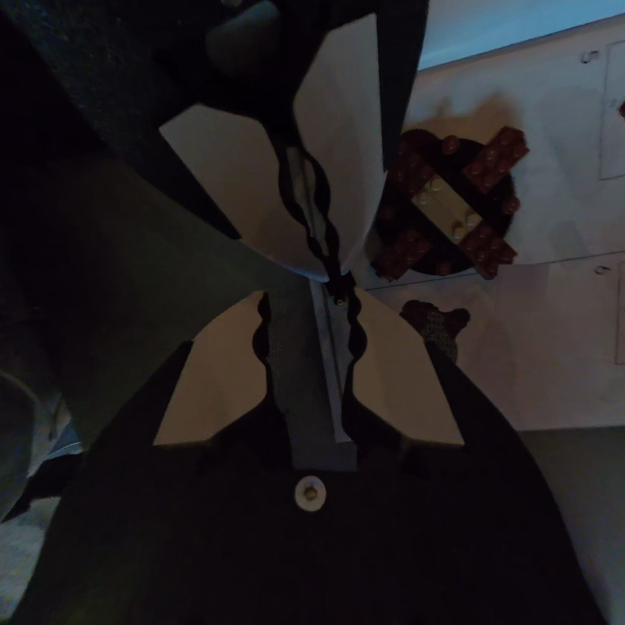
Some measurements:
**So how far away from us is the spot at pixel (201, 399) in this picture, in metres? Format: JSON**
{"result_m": 0.071}

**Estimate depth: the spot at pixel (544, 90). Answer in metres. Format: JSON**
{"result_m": 0.121}

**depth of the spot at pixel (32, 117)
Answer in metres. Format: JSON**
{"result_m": 0.147}

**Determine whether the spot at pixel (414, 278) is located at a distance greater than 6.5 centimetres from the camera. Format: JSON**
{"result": true}

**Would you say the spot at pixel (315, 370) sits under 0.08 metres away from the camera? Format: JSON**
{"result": false}

